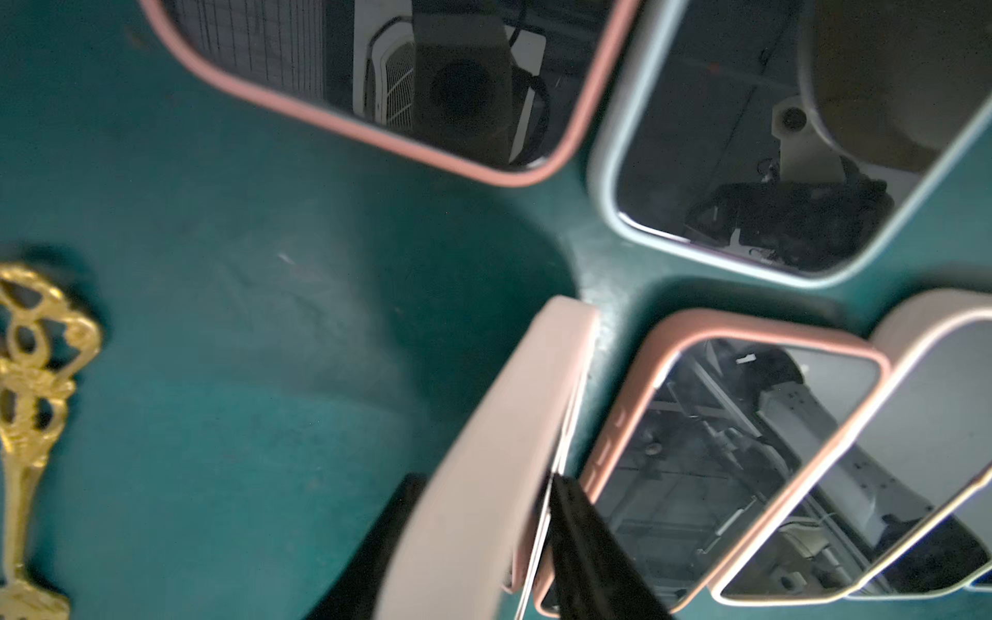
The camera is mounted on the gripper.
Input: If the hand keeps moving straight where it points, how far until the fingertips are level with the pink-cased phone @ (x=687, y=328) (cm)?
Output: 1.7cm.
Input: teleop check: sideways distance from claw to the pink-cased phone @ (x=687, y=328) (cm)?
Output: 5.3cm to the right.
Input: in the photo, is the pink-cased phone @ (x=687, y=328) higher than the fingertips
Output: Yes.
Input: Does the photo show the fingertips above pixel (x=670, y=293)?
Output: No.
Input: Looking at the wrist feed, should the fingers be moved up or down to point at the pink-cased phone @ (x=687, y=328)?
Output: Up.
